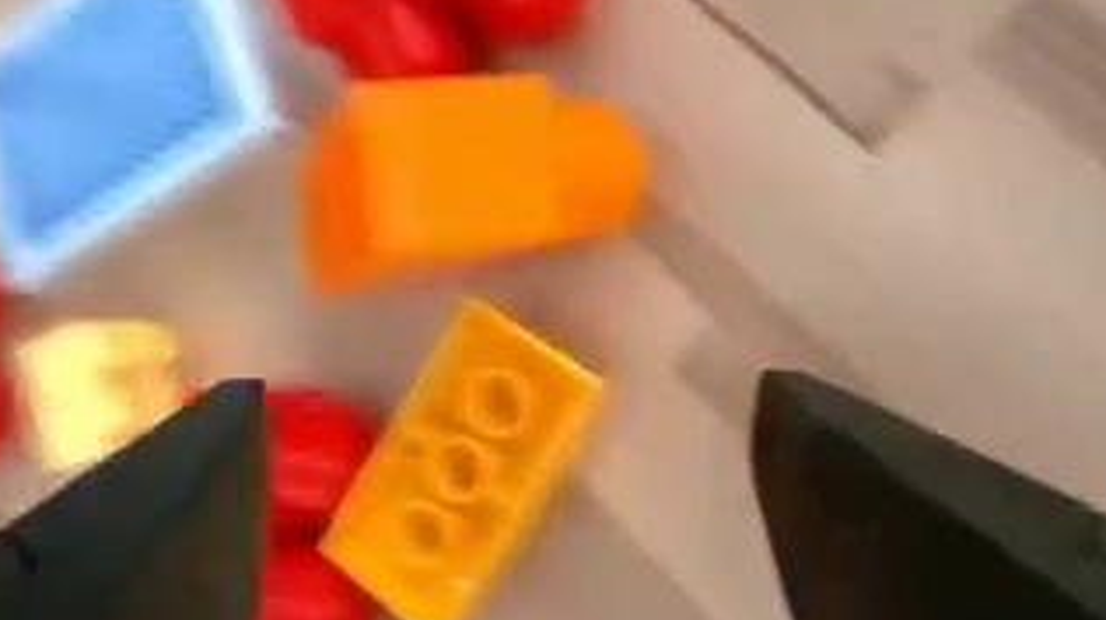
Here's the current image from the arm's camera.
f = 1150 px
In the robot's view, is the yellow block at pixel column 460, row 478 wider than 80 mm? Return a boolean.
False
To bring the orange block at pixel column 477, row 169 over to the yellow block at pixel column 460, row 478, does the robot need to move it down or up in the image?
down
